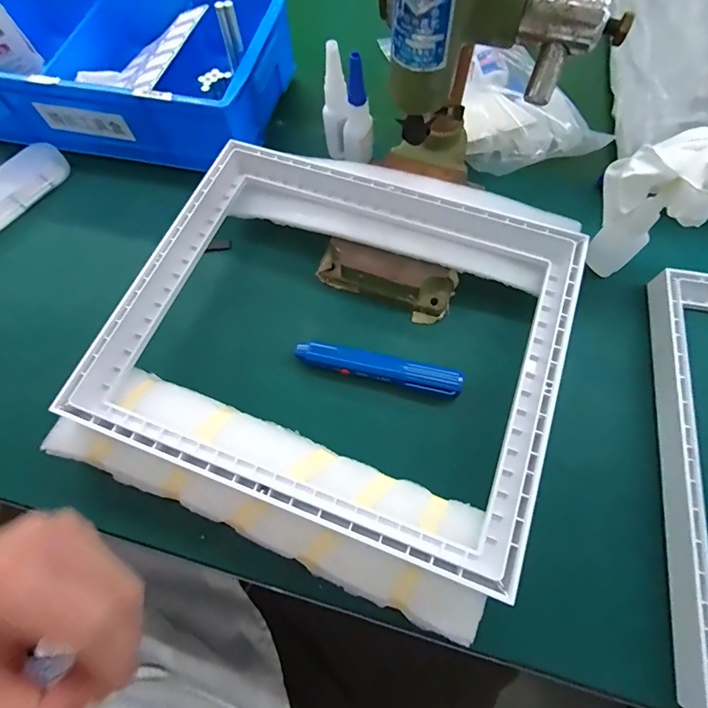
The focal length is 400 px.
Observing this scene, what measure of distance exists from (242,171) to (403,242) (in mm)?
165

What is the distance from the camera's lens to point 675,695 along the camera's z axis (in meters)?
0.26

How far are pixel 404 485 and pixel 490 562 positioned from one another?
0.07m

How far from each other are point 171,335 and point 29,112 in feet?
0.98

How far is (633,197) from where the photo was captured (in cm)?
28.9

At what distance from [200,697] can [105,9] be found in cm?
73.1

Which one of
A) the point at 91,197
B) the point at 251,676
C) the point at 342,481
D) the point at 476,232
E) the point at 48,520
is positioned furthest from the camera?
the point at 91,197

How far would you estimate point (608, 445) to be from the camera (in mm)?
350

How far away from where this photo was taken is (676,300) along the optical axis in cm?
33.9

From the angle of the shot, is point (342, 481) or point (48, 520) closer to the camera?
point (48, 520)

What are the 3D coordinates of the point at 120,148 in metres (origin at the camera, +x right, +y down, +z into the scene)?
(-0.256, -0.225, 0.442)

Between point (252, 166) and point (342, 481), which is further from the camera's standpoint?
point (252, 166)

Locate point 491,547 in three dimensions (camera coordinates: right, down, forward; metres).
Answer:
(0.089, 0.125, 0.260)

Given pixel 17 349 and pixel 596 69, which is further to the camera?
pixel 596 69

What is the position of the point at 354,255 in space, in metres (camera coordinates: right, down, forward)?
(0.001, -0.088, 0.363)

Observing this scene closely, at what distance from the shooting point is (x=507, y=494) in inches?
10.70

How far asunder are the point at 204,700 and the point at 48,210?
52.3cm

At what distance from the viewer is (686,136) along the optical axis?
272 millimetres

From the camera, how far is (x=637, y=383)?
35.0 cm

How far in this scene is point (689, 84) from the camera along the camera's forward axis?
12.69 inches

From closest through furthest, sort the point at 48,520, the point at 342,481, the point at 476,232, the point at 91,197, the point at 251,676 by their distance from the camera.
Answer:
the point at 48,520 < the point at 342,481 < the point at 476,232 < the point at 251,676 < the point at 91,197

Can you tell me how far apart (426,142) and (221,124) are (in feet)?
0.64

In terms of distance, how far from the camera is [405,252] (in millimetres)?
360
